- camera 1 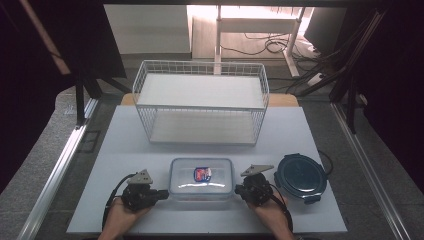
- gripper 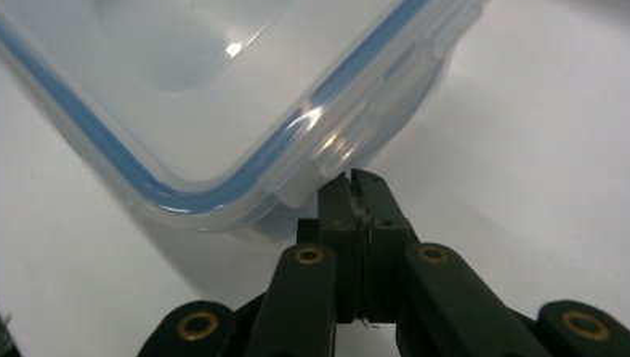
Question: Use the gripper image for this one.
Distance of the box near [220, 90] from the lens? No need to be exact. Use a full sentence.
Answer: Looking through the camera, the box near [220, 90] is about 17 centimeters away.

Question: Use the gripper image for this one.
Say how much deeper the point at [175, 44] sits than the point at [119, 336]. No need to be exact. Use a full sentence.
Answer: The point at [175, 44] is farther from the camera than the point at [119, 336] by 5 centimeters.

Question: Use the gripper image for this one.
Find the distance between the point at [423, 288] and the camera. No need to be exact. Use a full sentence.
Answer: From the look of it, the point at [423, 288] is 6 centimeters from the camera.

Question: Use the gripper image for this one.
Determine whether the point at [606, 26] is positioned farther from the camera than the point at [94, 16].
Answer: No.

